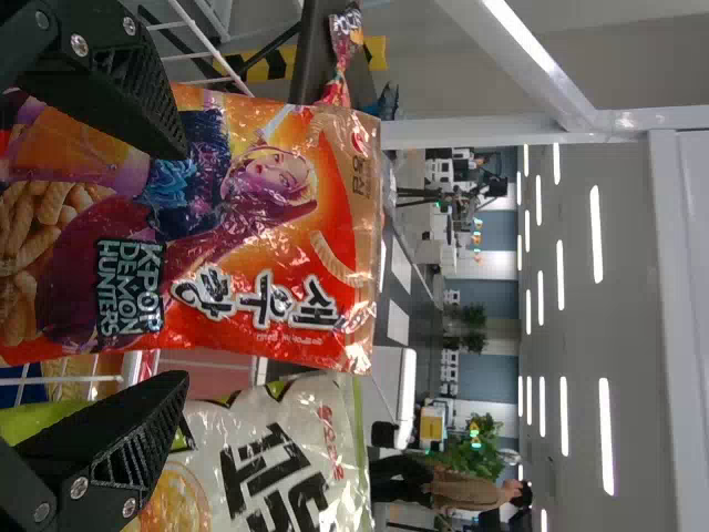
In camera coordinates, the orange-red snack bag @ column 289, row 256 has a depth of 0.24 metres.
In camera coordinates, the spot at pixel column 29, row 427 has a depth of 0.21 metres.
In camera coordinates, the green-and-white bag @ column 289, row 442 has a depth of 0.25 metres.
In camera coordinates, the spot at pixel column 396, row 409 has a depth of 3.09 metres.
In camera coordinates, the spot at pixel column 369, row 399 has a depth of 3.19 metres.
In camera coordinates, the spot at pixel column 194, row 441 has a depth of 0.23 metres.
